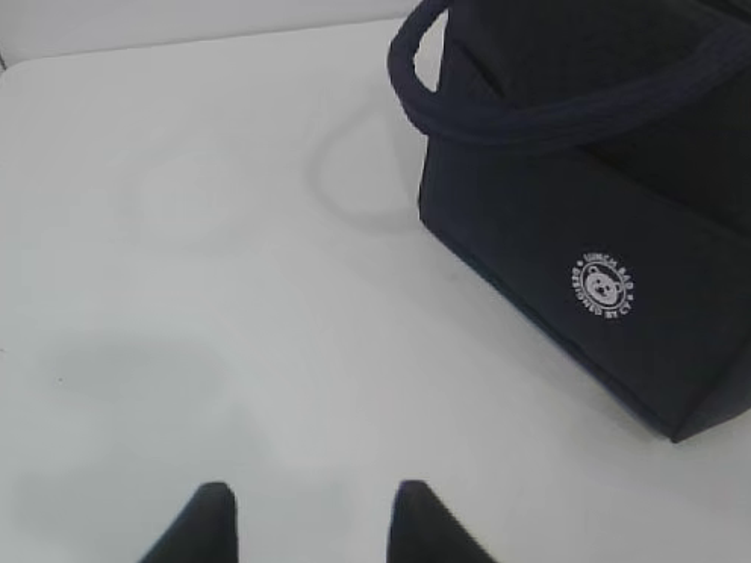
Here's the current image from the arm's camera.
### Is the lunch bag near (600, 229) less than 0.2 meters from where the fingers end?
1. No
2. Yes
1

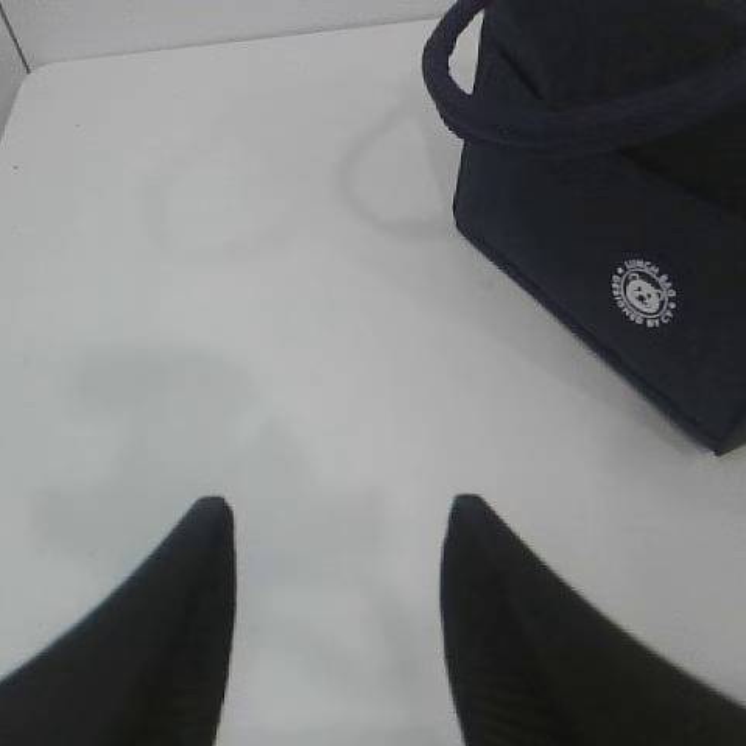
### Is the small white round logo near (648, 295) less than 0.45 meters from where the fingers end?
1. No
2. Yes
2

